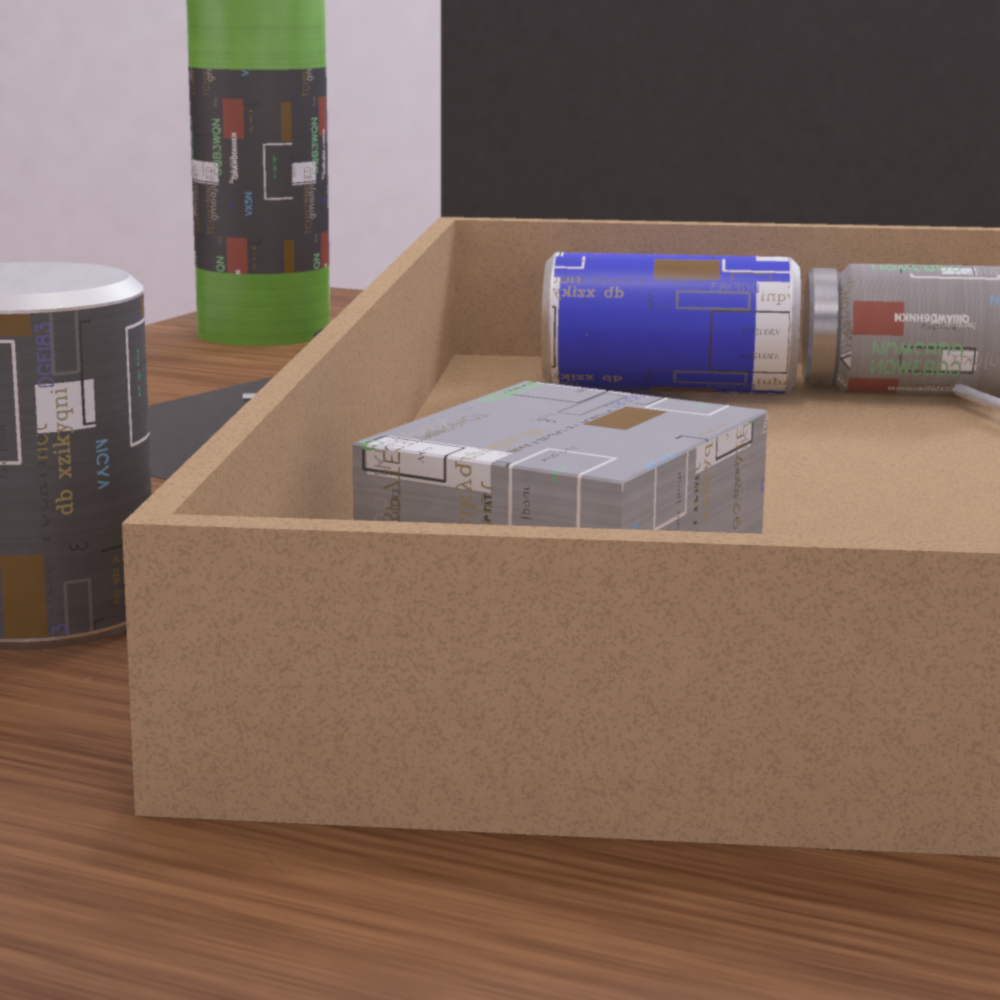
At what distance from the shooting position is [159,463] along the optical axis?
2.718 ft

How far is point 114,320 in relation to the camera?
0.590 meters

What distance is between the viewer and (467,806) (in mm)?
476

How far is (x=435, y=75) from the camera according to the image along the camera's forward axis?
3.935m

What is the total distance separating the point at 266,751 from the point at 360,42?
140.65 inches

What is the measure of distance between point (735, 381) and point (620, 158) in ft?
1.778

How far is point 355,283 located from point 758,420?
3409 mm

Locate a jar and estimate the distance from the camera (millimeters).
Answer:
[902,329], 923 millimeters

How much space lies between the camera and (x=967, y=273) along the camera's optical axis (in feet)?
3.065

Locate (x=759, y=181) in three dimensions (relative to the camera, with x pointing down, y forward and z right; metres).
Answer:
(-0.228, 1.405, 0.186)

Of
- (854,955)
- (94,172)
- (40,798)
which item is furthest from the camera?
(94,172)

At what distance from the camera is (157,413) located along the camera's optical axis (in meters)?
0.921

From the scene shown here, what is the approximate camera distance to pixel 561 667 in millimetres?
464

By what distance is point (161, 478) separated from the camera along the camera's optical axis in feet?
2.641

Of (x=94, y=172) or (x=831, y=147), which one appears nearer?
(x=831, y=147)

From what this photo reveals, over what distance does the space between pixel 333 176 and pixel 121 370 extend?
3439 mm

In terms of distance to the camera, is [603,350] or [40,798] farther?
[603,350]

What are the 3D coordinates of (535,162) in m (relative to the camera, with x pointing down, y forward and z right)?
(-0.253, 1.473, 0.027)
